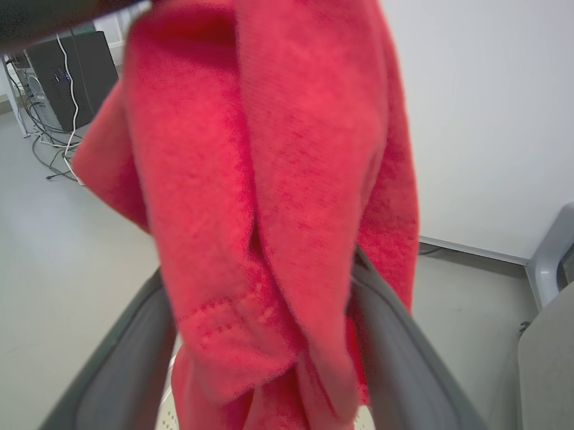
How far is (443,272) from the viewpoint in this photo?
0.74 m

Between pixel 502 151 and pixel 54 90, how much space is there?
194.2 cm

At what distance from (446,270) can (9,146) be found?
212.8 cm

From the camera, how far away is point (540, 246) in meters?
0.63

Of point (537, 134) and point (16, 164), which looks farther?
point (16, 164)

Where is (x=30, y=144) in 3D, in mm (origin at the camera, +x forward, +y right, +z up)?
(1482, -1411, 390)

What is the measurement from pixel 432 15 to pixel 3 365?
1066 mm

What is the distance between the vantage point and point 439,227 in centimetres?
69.3

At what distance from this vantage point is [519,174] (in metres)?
0.56

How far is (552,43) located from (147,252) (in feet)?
3.13

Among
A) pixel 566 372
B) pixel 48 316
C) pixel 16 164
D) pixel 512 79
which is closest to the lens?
pixel 566 372

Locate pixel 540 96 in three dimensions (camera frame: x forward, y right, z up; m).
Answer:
(0.479, 0.412, 0.193)

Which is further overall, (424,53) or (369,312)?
(424,53)

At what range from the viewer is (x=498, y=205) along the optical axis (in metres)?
0.61

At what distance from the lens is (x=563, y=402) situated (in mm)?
319

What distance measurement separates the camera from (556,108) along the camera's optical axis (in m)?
0.48

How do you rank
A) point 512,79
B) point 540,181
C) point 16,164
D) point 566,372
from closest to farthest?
point 566,372
point 512,79
point 540,181
point 16,164

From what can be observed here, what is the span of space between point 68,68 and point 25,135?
48.5cm

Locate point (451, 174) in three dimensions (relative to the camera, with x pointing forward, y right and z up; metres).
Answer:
(0.609, 0.333, 0.083)

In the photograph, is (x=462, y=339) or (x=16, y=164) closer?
(x=462, y=339)

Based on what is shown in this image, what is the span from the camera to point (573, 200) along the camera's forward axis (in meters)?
0.55

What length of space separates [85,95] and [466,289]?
2048 millimetres

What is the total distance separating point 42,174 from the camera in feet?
3.97
